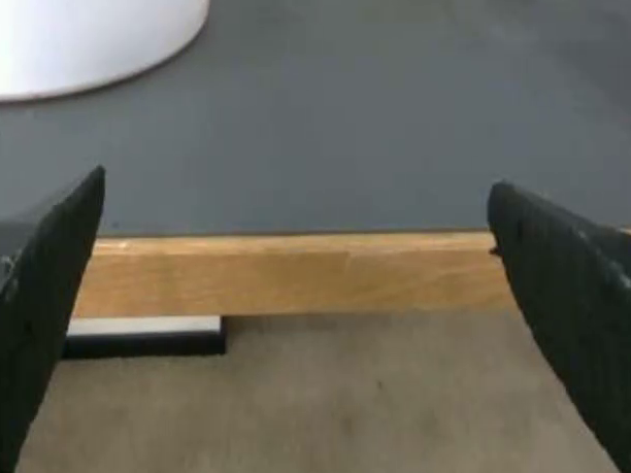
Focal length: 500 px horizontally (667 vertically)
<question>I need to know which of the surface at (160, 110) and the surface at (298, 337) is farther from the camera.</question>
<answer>the surface at (298, 337)</answer>
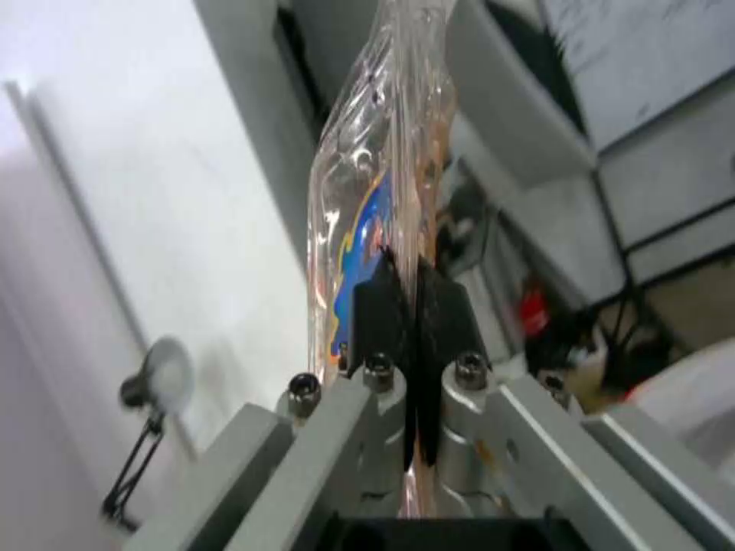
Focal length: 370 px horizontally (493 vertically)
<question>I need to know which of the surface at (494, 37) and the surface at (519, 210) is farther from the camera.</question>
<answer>the surface at (519, 210)</answer>
